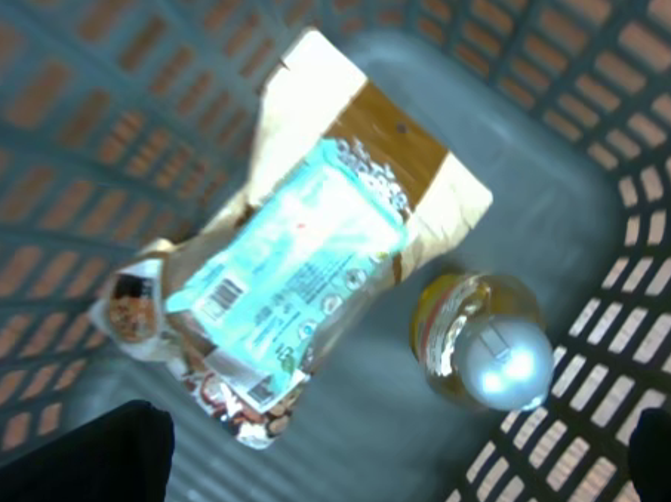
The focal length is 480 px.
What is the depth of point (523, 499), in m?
0.234
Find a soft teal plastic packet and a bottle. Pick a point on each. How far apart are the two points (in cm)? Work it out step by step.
Soft teal plastic packet: pixel (307, 255), depth ≈ 26.4 cm
Bottle: pixel (480, 347), depth ≈ 15.4 cm
Difference in the image plane ≈ 8.1 cm
Depth difference = 26.4 - 15.4 = 11.0 cm
Total distance = √(difference in the image plane² + depth difference²) = √(8.1² + 11.0²) = 13.7 cm
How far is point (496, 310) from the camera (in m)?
0.169
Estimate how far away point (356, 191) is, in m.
0.267
